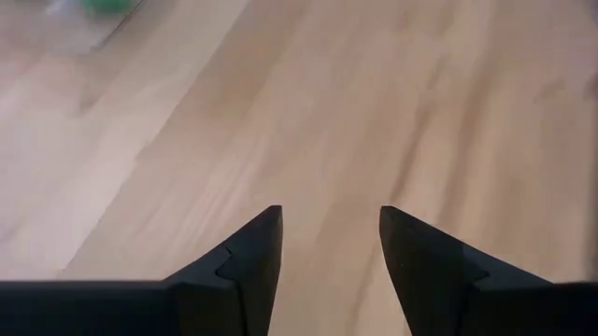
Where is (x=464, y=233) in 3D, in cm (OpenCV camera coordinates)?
(14.4, 5.5, 26.6)

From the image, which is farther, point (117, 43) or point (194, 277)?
point (117, 43)

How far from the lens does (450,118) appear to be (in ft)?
0.962

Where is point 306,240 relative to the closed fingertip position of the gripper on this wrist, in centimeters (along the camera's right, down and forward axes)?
(-0.6, 3.2, 11.6)

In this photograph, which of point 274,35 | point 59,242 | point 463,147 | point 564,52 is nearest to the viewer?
point 59,242

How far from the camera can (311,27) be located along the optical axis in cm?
27.4

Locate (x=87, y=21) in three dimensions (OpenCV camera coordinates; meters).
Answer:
(-0.156, -0.109, 0.219)

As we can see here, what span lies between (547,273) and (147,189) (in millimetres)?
353

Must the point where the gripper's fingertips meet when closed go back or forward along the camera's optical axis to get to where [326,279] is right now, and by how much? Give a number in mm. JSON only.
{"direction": "forward", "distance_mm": 113}

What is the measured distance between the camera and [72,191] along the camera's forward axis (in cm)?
19.1

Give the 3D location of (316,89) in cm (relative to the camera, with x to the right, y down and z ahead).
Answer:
(1.3, -7.0, 25.9)

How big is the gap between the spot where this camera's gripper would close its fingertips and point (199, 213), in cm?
12.9

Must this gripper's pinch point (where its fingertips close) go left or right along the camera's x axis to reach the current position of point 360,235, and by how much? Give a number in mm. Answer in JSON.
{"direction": "right", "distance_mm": 36}

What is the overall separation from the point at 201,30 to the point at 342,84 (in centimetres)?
12.5

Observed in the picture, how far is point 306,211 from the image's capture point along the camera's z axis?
9.09 inches

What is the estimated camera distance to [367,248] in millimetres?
237

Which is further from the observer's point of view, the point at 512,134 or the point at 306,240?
the point at 512,134

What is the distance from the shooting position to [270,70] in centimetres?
25.2

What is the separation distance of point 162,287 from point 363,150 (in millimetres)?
233

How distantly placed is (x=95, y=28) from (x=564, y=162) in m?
0.457

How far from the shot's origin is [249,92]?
242 millimetres

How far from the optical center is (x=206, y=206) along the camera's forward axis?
0.212 meters

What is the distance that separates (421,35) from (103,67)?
0.949 ft

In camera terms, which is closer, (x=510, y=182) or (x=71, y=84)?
(x=71, y=84)

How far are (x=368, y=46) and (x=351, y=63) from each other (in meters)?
0.028

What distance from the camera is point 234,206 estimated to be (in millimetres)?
217

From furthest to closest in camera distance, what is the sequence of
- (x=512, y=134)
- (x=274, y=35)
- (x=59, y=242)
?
(x=512, y=134) → (x=274, y=35) → (x=59, y=242)
